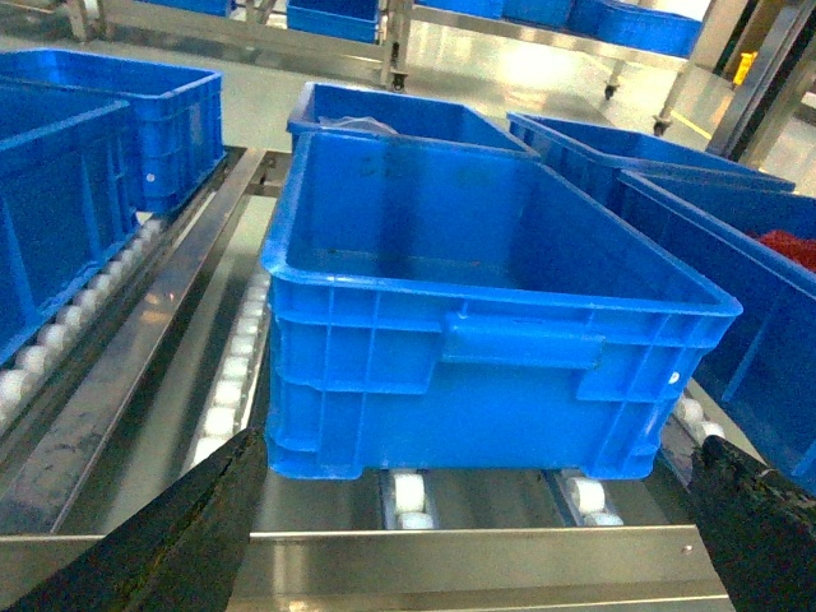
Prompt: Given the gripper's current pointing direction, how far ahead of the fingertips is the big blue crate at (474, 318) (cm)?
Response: About 20.1 centimeters, forward only.

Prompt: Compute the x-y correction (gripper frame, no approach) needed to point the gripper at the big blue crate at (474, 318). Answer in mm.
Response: Move 25 millimeters to the right and 91 millimeters down.

